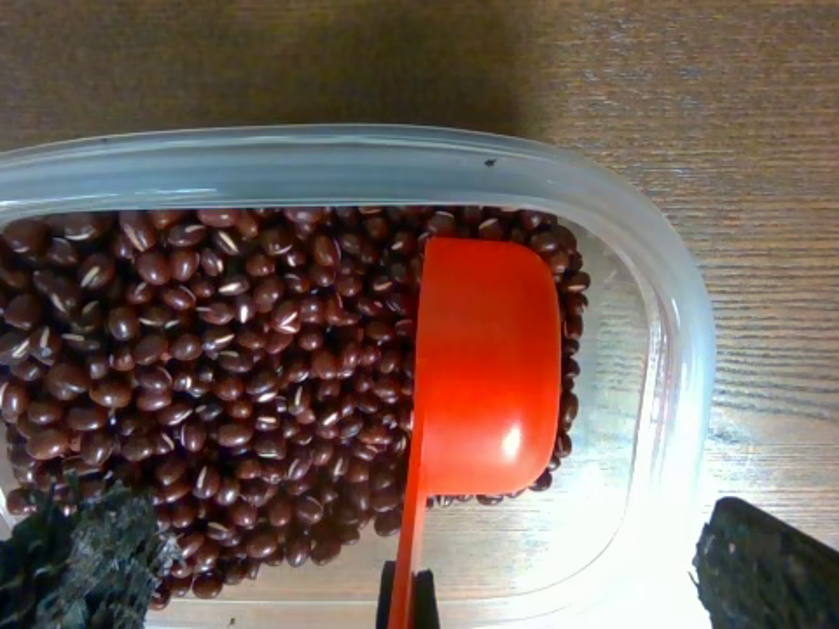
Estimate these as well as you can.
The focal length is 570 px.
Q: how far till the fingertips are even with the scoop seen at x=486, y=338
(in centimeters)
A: Around 2.5 cm to go.
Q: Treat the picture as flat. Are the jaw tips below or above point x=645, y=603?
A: The jaw tips appear above point x=645, y=603 in the picture.
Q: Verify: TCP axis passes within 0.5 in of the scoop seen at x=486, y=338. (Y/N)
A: N
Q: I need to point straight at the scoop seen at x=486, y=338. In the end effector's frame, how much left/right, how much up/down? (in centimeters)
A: Shift 0.9 cm right and 2.2 cm up.
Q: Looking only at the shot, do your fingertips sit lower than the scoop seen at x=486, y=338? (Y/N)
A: Y.
